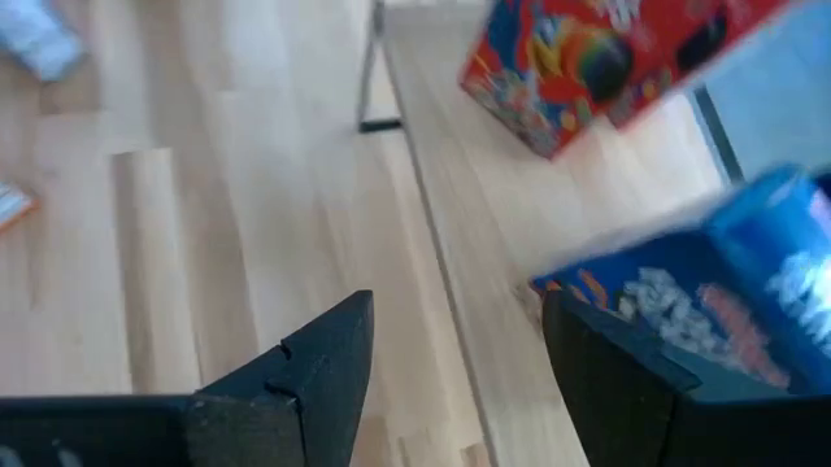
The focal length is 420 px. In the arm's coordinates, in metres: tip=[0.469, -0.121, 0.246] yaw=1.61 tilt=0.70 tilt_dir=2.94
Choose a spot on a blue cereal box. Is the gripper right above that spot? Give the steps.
Blue cereal box: at (719, 284)
Spot straight below the gripper: (376, 348)
Gap right in the image ≈ 0.074 m
Gap up in the image ≈ 0.006 m
Image right, in the arm's axes = (cos(yaw), sin(yaw)) = (cos(1.61), sin(1.61)) = (-0.039, 0.999)
Image up, in the arm's axes = (-sin(yaw), cos(yaw)) = (-0.999, -0.039)
Move = gap right × image right + gap up × image up = 0.074 × (-0.039, 0.999) + 0.006 × (-0.999, -0.039) = (-0.009, 0.074) m
New position = tip + move = (0.469, -0.121) + (-0.009, 0.074) = (0.460, -0.047) m
Length of the move = √((-0.009)² + 0.074²) = 0.075 m
Lined up (within 0.02 m)? 0.075 ≥ 0.02, so no
